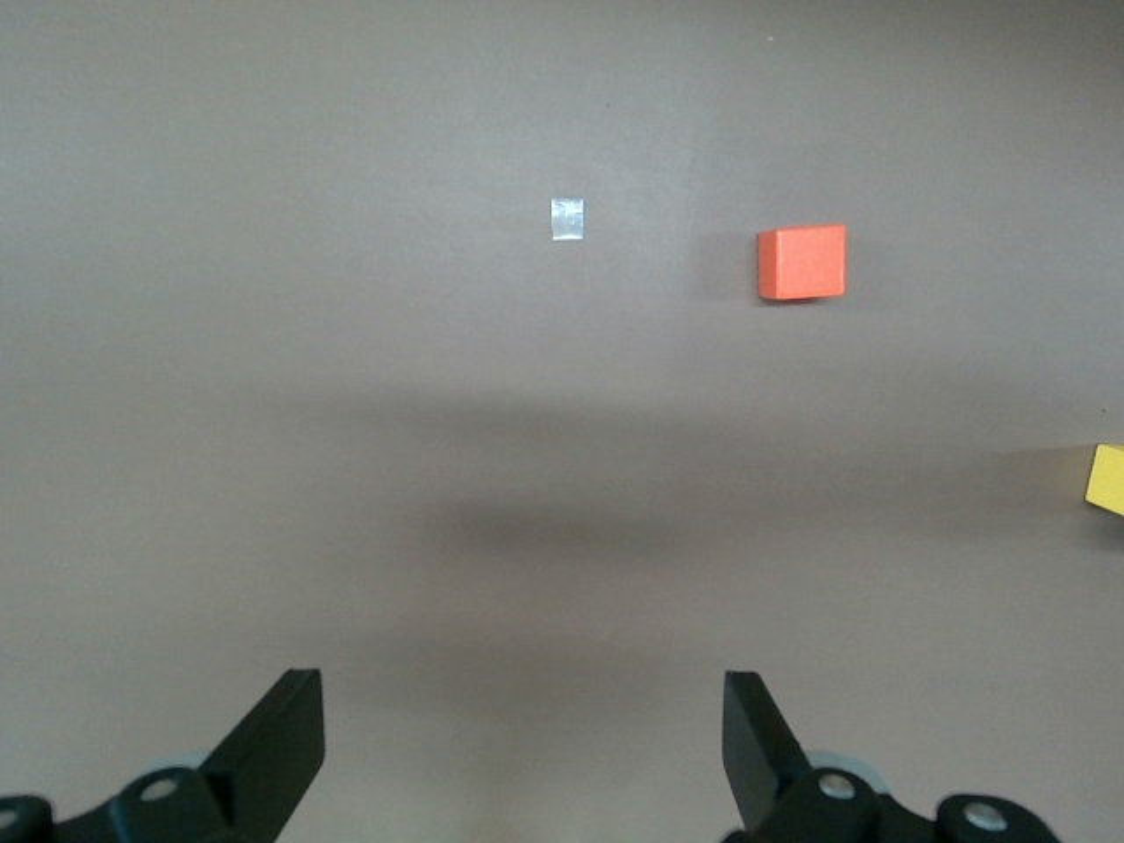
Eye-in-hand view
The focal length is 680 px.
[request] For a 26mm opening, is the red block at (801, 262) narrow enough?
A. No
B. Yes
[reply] A. No
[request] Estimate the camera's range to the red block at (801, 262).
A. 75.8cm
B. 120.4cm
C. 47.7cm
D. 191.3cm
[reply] C. 47.7cm
